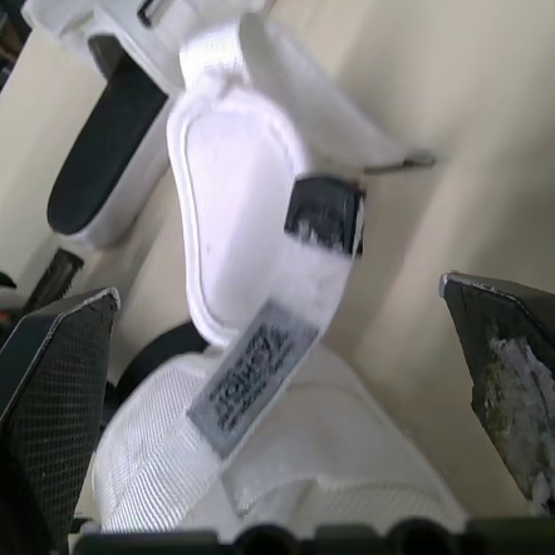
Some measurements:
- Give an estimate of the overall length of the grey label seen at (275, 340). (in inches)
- 1.4 in.
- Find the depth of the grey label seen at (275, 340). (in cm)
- 11.5 cm.
